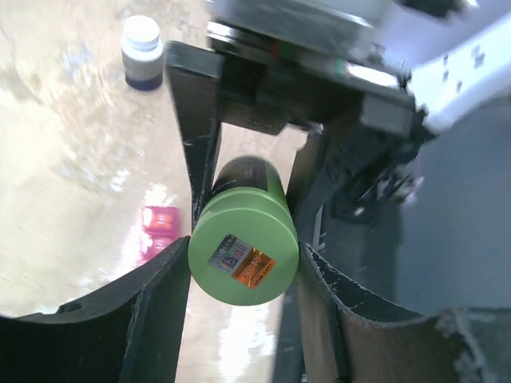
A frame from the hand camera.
**How far is the fingertip position from the white bottle? Use inches. Answer in a sentence.**
The white bottle sits 12.6 in from the gripper's fingertips.

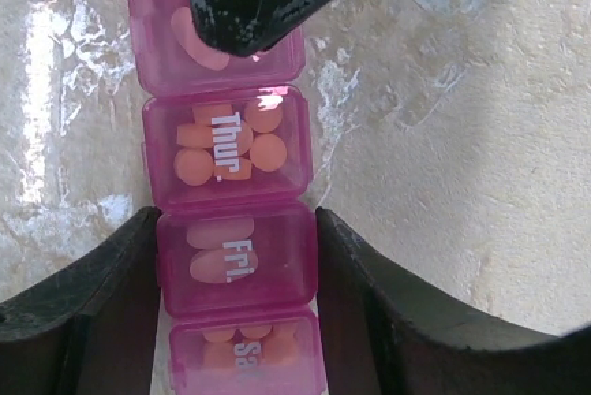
**How far is the fingertip position from the pink pill organiser seen at <238, 269>? Use inches. Answer in a sentence.**
The pink pill organiser seen at <238, 269> sits 0.7 in from the gripper's fingertips.

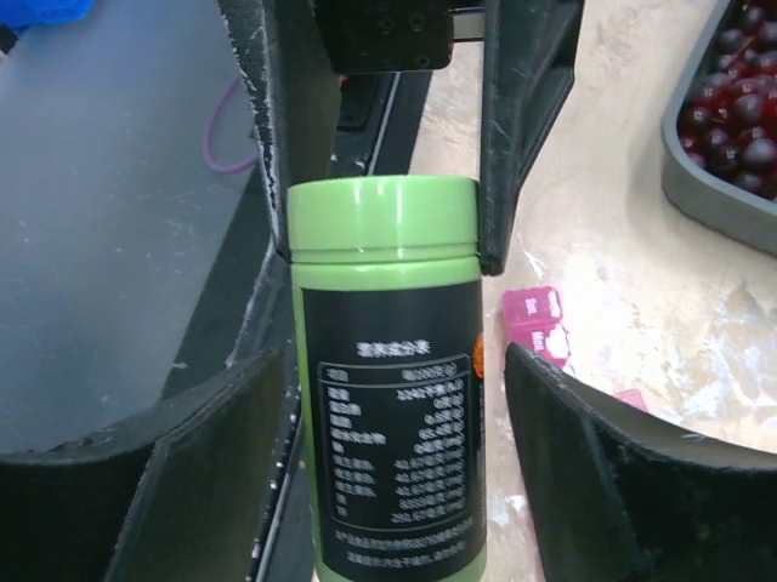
**How far is the fingertip position from the grey fruit tray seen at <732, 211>? Use inches. Answer in a sentence.**
The grey fruit tray sits 11.8 in from the gripper's fingertips.

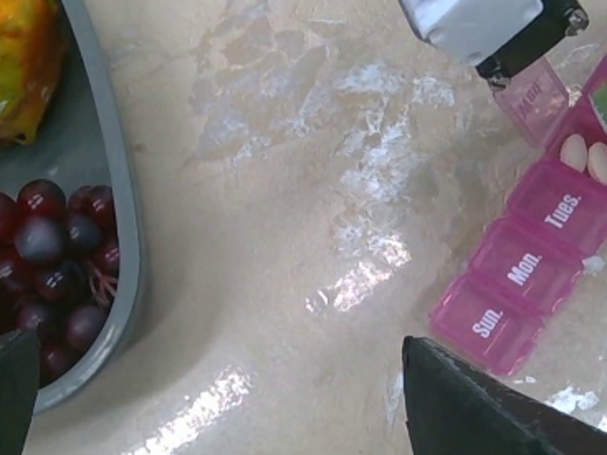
**How far is the fingertip position from the pink organiser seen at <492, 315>? Use inches. Answer in a sentence.**
The pink organiser sits 5.9 in from the gripper's fingertips.

